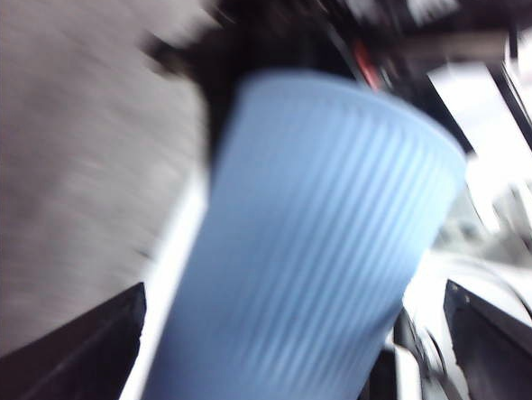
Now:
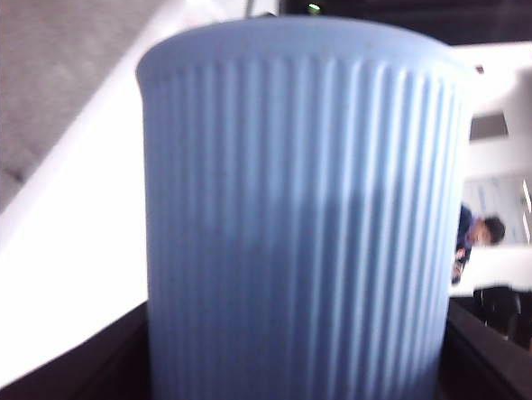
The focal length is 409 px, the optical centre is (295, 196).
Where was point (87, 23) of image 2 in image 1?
[170, 127]
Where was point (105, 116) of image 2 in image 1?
[198, 194]
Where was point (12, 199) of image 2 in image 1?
[145, 274]
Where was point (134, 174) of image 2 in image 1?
hidden
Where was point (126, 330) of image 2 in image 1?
on the gripper
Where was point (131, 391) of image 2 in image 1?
on the gripper
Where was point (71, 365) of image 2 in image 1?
on the gripper
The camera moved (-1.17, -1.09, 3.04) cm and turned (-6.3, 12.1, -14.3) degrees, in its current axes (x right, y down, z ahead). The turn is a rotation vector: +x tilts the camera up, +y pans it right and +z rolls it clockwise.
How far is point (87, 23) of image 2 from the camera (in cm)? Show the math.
Match in image 1: (170, 127)
Lens distortion: small
With the camera's turn undone = (170, 127) rotated by (6.3, -12.1, 14.3) degrees = (93, 27)
Disparity in x = 93 - 87 = 6 px, too small to triangulate
Depth by eye ≈ 25.9 cm
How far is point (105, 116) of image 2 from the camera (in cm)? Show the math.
Match in image 1: (198, 194)
Lens distortion: small
With the camera's turn undone = (198, 194) rotated by (6.3, -12.1, 14.3) degrees = (110, 110)
Disparity in y = 110 - 116 = -6 px, too small to triangulate
Depth by eye ≈ 26.4 cm
